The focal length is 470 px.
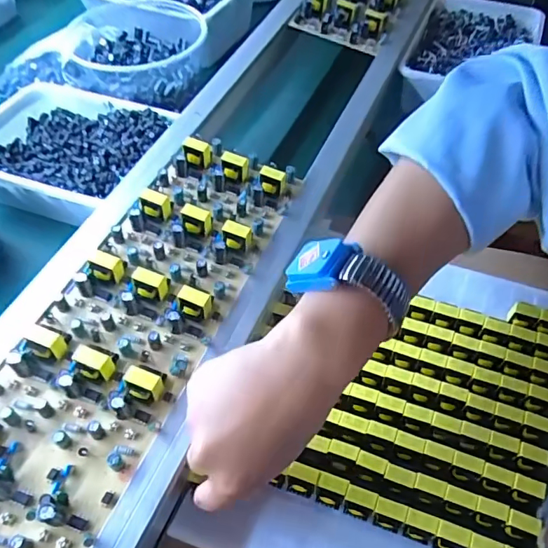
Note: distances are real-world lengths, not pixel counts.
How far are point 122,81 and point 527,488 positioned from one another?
1.786 feet

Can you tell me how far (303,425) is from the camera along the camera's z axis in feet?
0.759

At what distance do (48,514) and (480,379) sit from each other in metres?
0.290

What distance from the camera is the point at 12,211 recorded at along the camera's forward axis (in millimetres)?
518

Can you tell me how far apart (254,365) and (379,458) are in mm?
122

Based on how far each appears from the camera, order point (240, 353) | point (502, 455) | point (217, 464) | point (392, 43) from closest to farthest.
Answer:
point (217, 464) → point (240, 353) → point (502, 455) → point (392, 43)

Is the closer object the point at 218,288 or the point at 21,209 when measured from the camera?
the point at 218,288

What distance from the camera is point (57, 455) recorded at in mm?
269

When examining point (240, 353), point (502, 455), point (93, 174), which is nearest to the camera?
point (240, 353)

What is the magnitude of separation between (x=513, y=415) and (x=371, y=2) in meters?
0.514

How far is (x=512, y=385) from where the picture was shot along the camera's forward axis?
1.049ft

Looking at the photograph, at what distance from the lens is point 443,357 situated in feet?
1.111

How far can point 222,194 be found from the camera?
1.365ft

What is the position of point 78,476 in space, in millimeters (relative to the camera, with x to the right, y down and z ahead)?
(-113, 119, 264)

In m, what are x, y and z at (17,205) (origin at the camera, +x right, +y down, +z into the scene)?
(-0.257, -0.060, 0.518)

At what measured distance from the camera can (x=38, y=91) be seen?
570 millimetres

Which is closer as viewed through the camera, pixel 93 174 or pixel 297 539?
pixel 297 539

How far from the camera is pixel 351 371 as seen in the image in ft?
0.790

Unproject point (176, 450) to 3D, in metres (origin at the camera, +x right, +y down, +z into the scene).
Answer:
(-0.059, 0.110, 0.277)

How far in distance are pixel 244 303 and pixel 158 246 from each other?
0.266 ft

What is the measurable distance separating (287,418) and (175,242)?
192 mm

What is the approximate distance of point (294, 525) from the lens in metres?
0.279

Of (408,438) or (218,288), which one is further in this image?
(218,288)
